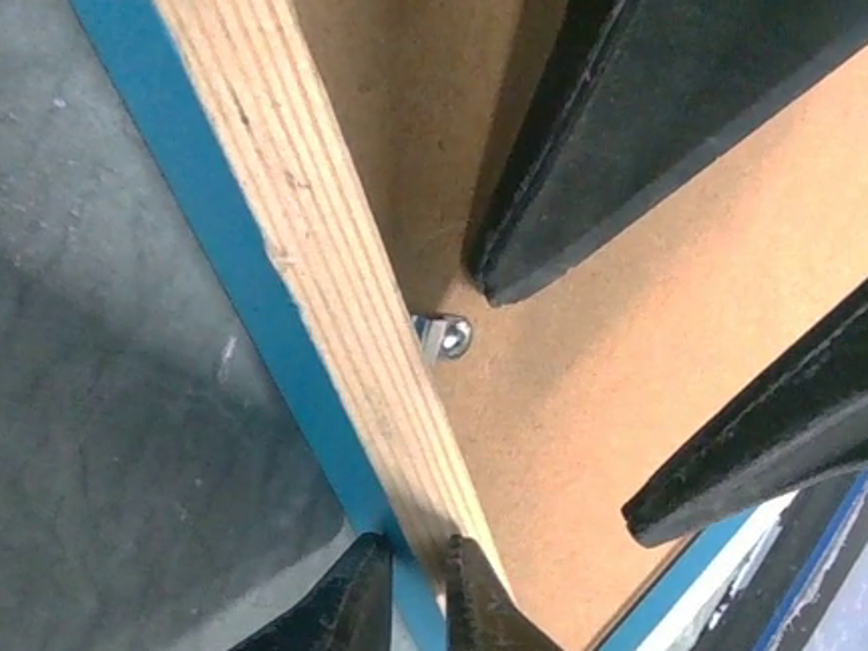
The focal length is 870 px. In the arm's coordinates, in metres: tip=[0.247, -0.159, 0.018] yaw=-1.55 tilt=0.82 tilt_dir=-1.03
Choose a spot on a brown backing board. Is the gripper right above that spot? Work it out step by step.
Brown backing board: pixel (599, 370)
Spot straight below the gripper: (364, 513)
Gap right in the image ≈ 0.055 m
Gap up in the image ≈ 0.015 m
Image right, in the arm's axes = (cos(yaw), sin(yaw)) = (cos(-1.55), sin(-1.55)) = (0.021, -1.000)
Image up, in the arm's axes = (-sin(yaw), cos(yaw)) = (1.000, 0.021)
Move = gap right · image right + gap up · image up = 0.055 · (0.021, -1.000) + 0.015 · (1.000, 0.021) = (0.016, -0.055) m
Goal = tip + move = (0.247, -0.159) + (0.016, -0.055) = (0.263, -0.214) m
Distance to move = √(0.016² + (-0.055)²) = 0.057 m
Lined up (within 0.02 m)? 0.057 ≥ 0.02, so no
